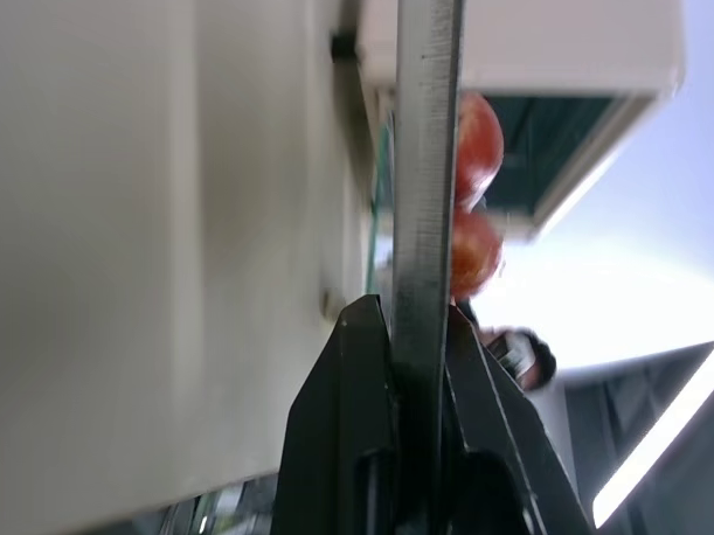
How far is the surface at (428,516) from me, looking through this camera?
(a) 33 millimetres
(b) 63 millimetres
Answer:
b
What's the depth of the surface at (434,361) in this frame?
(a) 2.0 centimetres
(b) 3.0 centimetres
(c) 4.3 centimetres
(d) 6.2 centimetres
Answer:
d
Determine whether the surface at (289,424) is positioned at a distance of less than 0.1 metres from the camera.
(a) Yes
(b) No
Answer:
a
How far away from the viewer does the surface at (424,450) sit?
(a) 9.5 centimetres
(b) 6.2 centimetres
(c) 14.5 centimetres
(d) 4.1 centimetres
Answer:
b
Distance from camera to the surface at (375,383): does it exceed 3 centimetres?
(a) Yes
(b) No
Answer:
a
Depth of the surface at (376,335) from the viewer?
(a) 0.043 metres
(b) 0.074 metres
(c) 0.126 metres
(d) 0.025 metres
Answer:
b
